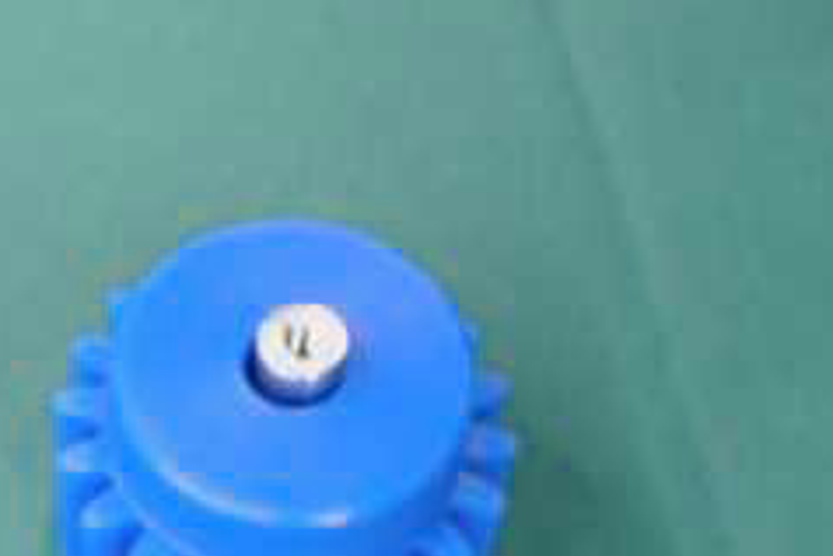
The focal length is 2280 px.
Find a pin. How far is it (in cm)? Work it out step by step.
Position in the image: (302, 340)
Endpoints: (253, 353), (348, 353)
Apparent size = 348 - 253 = 95 px
True size ~ 1.2 cm
Distance = focal length * true size / apparent size = 2280 * 1.2 / 95 = 28.8 cm
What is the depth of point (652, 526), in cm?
34.6
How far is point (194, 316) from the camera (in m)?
0.31
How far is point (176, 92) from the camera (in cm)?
38.4
